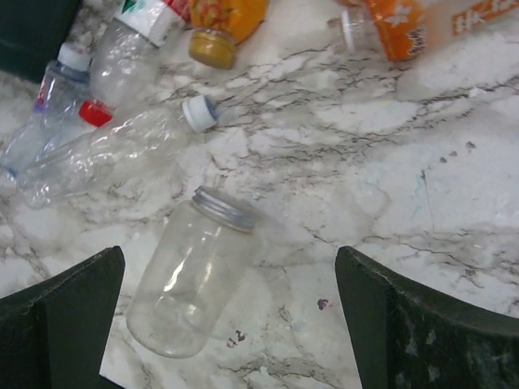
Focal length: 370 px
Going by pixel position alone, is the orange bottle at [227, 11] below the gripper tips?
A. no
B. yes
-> A
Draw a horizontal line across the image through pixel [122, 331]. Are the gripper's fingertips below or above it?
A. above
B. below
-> A
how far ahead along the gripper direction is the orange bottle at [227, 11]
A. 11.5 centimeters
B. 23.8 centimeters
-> B
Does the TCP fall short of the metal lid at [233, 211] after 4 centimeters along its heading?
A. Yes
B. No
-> A
